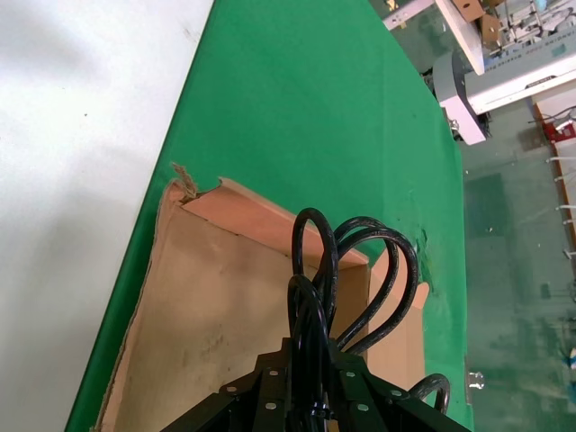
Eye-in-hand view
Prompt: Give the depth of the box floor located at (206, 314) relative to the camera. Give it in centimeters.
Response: 25.1 centimeters.

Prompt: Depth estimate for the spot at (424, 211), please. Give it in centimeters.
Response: 58.7 centimeters.

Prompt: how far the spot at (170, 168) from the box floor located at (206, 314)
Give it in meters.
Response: 0.110 meters.

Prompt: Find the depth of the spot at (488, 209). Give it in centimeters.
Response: 354.3 centimeters.

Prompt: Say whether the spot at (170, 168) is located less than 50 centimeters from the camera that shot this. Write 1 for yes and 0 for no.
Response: 1

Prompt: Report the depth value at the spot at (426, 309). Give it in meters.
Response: 0.517 meters.

